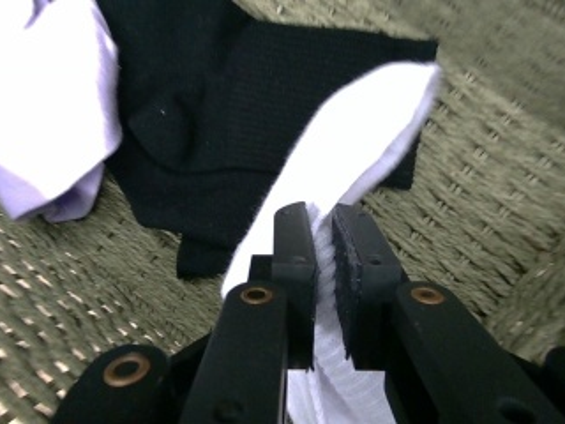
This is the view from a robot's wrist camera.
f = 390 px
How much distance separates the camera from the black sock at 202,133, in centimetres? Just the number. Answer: 19.4
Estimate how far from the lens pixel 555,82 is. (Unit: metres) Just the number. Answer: 0.186
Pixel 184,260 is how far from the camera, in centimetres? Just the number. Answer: 19.8
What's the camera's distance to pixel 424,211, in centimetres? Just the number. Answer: 19.5
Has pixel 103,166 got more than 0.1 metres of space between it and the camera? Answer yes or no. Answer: yes
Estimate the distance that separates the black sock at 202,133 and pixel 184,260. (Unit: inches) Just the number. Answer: 2.6
